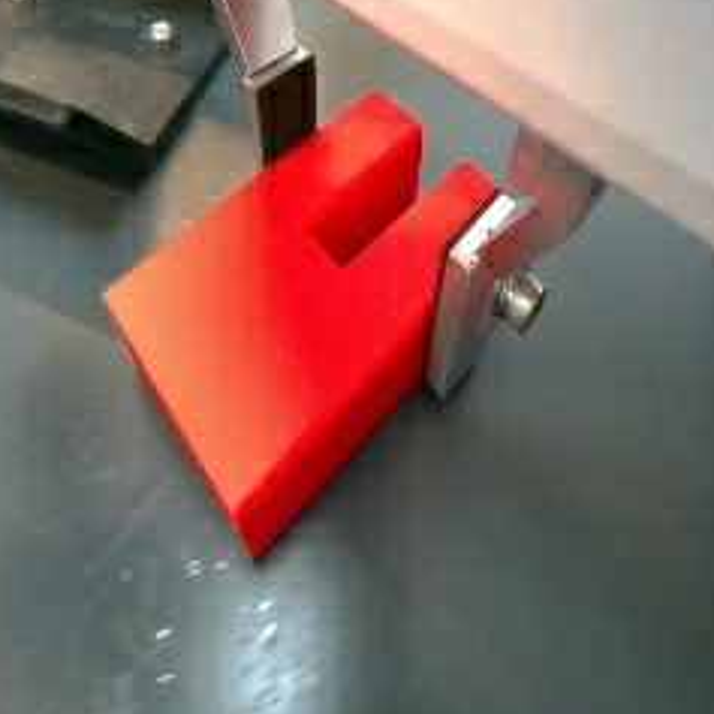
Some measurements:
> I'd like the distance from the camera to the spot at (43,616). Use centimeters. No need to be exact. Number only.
11
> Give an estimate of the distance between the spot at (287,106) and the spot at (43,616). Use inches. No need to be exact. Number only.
5
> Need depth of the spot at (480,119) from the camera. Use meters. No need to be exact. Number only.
0.19
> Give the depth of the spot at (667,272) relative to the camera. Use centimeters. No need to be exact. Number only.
16
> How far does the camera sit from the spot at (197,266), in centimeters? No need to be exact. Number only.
13
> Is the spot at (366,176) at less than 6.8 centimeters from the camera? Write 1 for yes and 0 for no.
0
